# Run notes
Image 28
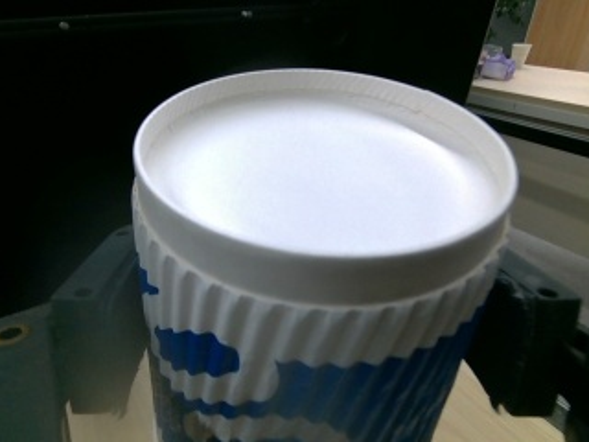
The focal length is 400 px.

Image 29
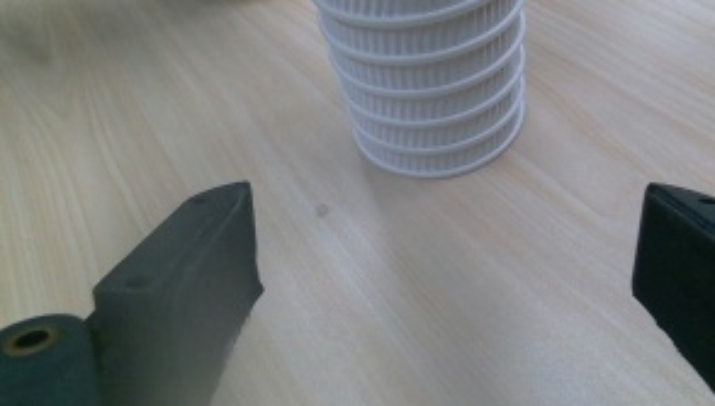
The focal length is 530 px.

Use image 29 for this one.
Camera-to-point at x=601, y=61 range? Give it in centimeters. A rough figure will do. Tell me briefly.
Depth: 24 centimeters.
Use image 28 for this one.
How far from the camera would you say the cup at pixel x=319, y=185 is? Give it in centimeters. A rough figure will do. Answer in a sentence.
The cup at pixel x=319, y=185 sits about 7 centimeters away.
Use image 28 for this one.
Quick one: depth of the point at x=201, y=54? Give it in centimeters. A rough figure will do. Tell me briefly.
Roughly 116 centimeters from the viewpoint.
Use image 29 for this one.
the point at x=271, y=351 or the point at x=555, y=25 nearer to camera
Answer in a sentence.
The point at x=271, y=351 is the nearer one.
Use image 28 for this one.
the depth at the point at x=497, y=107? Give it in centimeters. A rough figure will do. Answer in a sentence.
That's 151 centimeters.
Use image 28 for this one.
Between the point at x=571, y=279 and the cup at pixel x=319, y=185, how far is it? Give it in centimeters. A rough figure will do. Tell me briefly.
Just about 182 centimeters.
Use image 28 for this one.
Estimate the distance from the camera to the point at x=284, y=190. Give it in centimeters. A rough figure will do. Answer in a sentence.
Its depth is about 7 centimeters.
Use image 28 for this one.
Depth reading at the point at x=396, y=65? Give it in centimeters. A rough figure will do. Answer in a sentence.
It's roughly 123 centimeters from the lens.
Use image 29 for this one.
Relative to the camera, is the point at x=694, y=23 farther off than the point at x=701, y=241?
yes
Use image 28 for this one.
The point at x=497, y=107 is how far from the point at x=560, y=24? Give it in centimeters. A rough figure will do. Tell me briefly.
approx 256 centimeters
